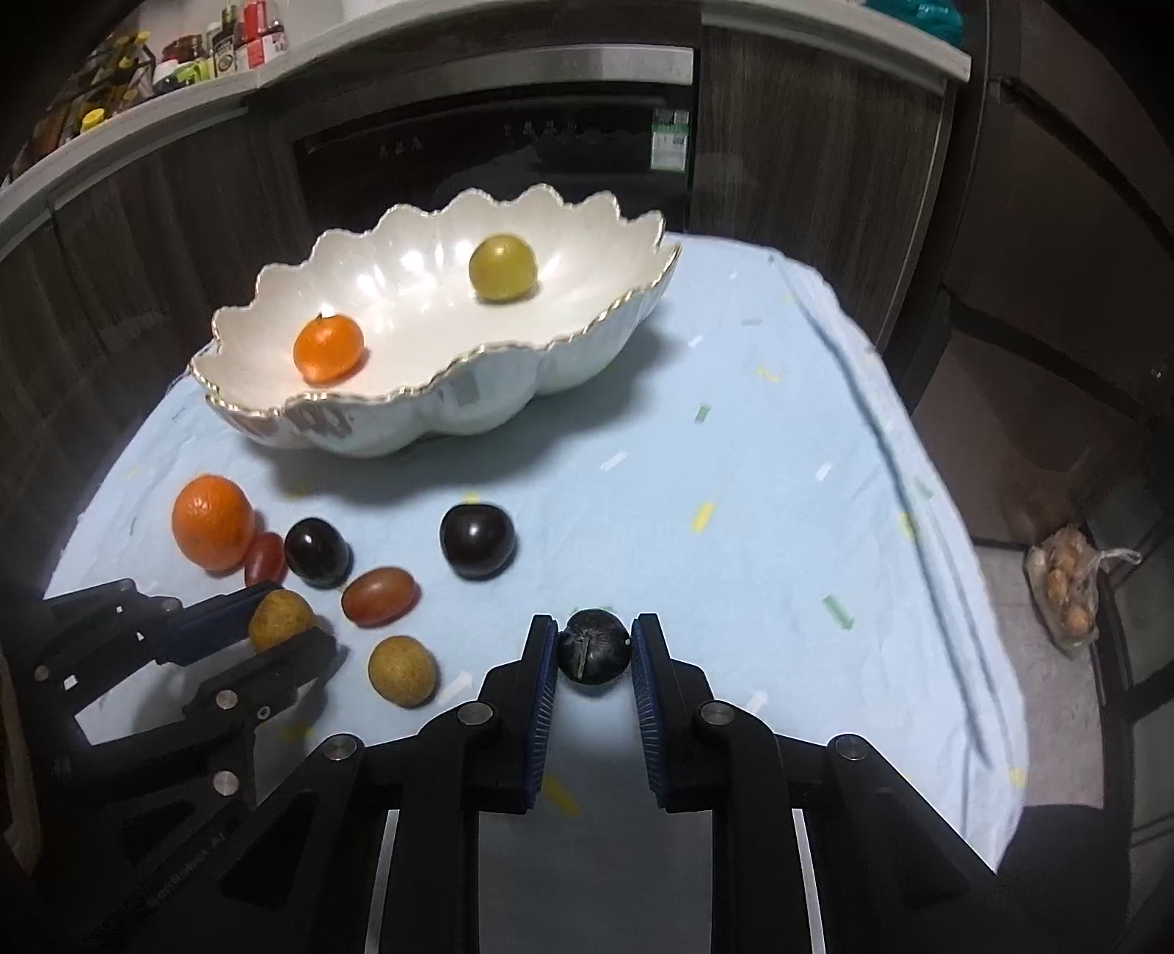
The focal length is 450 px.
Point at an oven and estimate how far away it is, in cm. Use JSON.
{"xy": [500, 147], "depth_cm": 43.7}
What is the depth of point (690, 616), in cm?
14.8
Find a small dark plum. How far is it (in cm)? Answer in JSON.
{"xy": [593, 648], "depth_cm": 12.4}
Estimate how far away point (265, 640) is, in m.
0.116
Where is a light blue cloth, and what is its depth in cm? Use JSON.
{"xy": [771, 514], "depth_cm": 17.3}
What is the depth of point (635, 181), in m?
0.459
